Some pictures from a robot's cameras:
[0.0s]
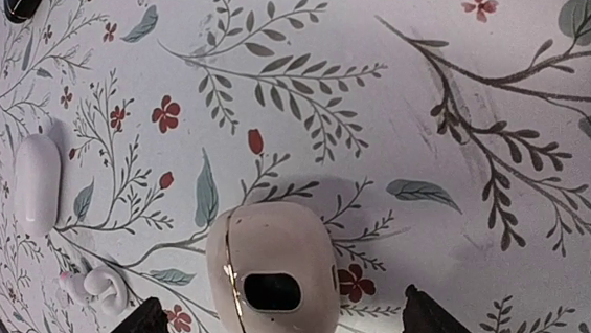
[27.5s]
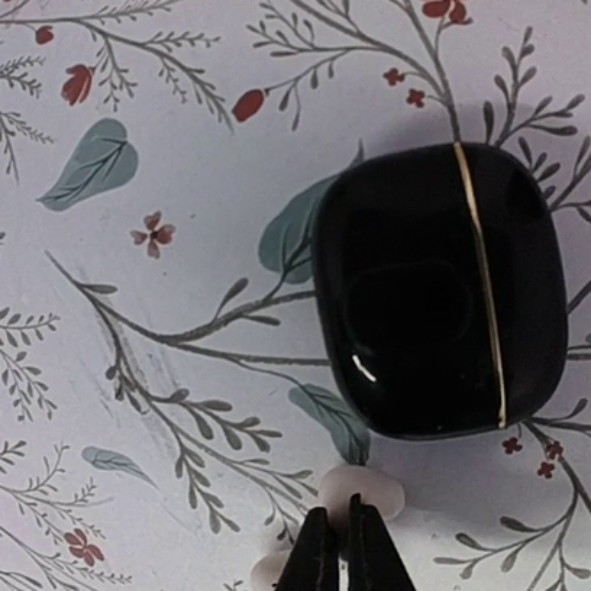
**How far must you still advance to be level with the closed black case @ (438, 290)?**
The closed black case @ (438, 290) is 0.7 cm ahead.

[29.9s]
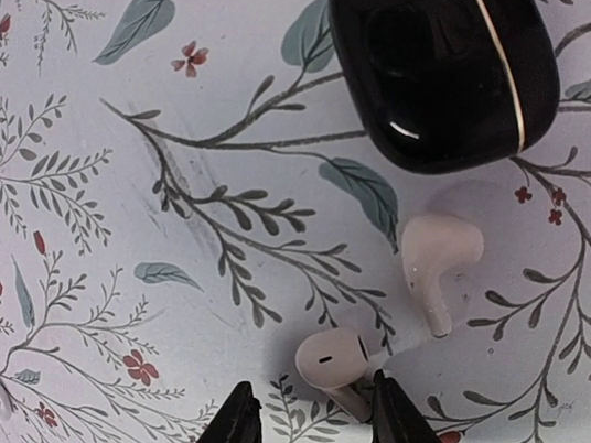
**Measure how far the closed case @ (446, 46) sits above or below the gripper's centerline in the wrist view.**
Just 8.7 cm up.

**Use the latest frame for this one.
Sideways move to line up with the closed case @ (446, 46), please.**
Roughly 2.3 cm right for the closed case @ (446, 46).

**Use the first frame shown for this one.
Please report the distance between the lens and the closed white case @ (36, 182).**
17.7 cm.

